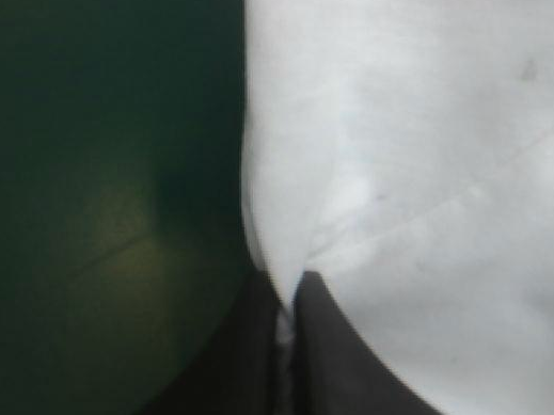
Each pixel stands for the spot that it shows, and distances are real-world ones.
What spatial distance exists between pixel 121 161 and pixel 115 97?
19 millimetres

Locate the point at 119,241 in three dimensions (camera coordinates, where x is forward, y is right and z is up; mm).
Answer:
(166, -49, -10)

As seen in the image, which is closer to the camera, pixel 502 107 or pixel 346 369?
pixel 346 369

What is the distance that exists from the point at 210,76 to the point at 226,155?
0.93 inches

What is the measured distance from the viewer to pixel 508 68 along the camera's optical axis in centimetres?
15.2

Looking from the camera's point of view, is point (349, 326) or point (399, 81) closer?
point (349, 326)

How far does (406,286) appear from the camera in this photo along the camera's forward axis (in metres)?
0.15

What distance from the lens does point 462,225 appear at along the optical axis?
157 mm

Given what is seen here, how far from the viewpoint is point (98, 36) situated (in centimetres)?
15.2

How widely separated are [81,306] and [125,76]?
74 millimetres

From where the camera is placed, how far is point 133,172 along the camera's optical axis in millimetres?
160

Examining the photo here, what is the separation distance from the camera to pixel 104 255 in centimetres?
16.8

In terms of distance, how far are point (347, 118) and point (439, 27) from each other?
0.04m

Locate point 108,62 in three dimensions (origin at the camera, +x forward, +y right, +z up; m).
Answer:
(0.153, -0.049, 0.043)

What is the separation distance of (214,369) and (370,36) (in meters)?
0.11

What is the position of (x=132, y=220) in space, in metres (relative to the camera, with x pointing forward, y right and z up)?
(0.164, -0.044, -0.004)

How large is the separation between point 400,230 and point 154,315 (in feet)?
0.27

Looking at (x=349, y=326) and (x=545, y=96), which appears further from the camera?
(x=545, y=96)

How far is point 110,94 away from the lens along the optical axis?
6.11 inches

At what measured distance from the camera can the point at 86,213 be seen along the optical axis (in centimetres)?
16.5

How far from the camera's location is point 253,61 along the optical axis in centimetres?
14.6
